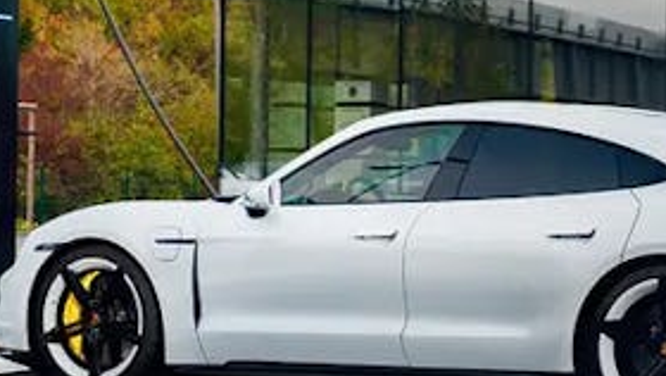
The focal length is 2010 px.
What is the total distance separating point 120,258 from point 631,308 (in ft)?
8.75

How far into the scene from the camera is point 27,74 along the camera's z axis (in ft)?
156

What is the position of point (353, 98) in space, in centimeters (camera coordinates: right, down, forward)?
(22, -99, 2243)

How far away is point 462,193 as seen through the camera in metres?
9.24

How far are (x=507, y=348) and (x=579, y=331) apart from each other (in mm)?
335

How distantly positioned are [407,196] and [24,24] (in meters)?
35.7

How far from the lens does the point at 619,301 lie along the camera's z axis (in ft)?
28.5

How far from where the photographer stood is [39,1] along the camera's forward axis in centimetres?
5541

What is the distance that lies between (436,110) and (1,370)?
300cm

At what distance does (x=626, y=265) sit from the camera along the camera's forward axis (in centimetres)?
874

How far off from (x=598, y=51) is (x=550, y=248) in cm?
1259

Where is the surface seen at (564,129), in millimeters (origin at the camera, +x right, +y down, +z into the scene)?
(1056, -265, 9179)

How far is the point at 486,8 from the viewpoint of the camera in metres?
21.6

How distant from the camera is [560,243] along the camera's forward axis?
8.83 meters

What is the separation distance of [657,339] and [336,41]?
13.8 metres

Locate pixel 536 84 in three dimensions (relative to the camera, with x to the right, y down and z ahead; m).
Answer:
(2.19, -1.11, 21.70)

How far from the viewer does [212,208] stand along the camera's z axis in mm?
9832

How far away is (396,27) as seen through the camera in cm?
2199
